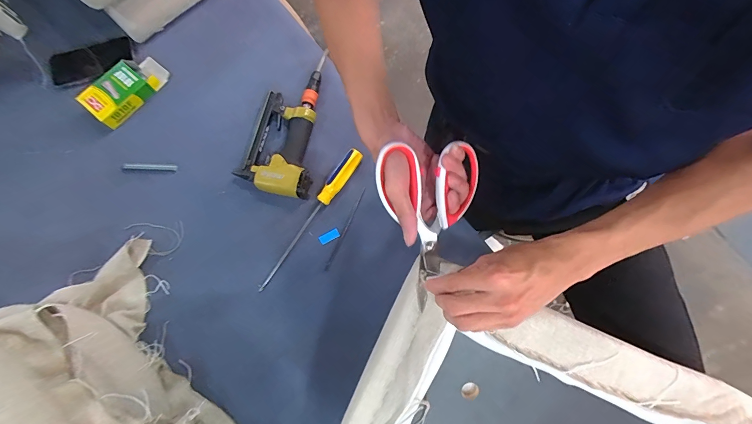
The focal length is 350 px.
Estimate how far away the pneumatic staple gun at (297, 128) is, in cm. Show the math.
Opposite edges: (325, 51), (307, 196)
True size parallel to the image plane ≈ 27.4 cm
Size in pixels = √((325 − 307)² + (196 − 51)²) = 146 px
Distance = focal length × true size ÷ size in pixels = 350 × 27.4 ÷ 146 = 65.7 cm
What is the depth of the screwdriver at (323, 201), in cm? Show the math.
Opposite edges: (360, 152), (259, 288)
True size parallel to the image plane ≈ 29.8 cm
Size in pixels = √((360 − 259)² + (288 − 152)²) = 169 px
Distance = focal length × true size ÷ size in pixels = 350 × 29.8 ÷ 169 = 61.7 cm
